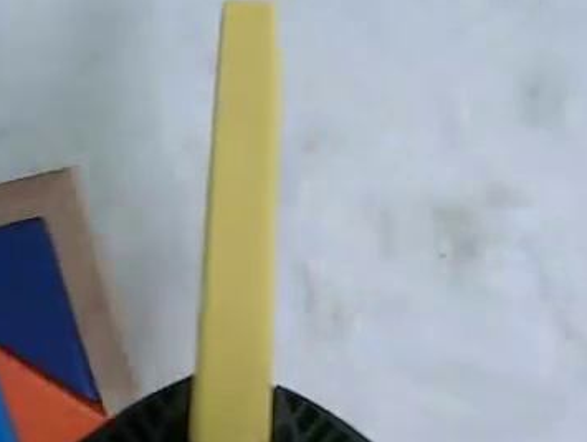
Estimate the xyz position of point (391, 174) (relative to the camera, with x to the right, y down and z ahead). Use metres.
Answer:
(0.023, -0.011, 0.180)

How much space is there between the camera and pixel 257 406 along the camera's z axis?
0.103 m

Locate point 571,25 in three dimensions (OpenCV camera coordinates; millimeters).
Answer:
(59, -41, 170)

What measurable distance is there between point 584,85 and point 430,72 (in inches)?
1.29

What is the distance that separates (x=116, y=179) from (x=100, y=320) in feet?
0.118

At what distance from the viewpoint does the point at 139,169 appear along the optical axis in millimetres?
186

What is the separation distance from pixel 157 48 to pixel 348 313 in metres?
0.079

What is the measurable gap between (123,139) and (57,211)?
0.079 ft

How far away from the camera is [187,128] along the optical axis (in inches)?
7.21

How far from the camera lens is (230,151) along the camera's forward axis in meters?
0.116

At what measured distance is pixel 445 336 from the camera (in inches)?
7.31

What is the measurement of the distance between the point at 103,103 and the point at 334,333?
0.081 metres

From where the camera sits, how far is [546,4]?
0.169m

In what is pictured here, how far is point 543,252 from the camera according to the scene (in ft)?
0.588

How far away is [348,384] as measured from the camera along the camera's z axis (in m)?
0.190

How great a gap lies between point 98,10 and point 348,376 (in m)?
0.108

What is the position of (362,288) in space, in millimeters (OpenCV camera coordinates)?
(17, 17, 186)

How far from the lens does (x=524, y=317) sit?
183mm
